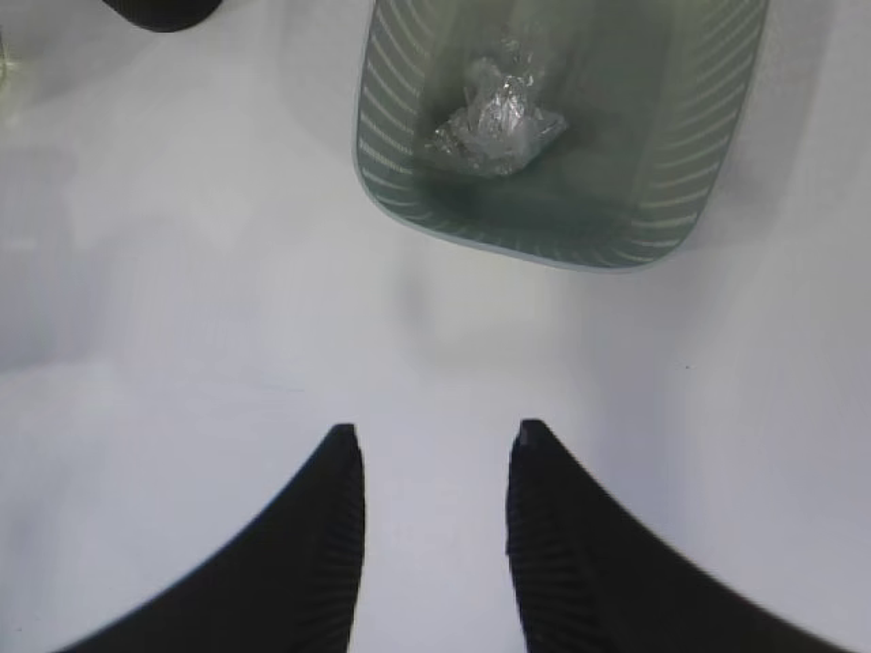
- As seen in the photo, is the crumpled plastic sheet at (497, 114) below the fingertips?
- no
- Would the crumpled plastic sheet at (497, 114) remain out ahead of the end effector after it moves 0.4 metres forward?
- no
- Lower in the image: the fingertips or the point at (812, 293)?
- the fingertips
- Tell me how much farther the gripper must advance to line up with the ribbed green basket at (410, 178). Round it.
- roughly 25 centimetres
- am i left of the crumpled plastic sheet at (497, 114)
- yes
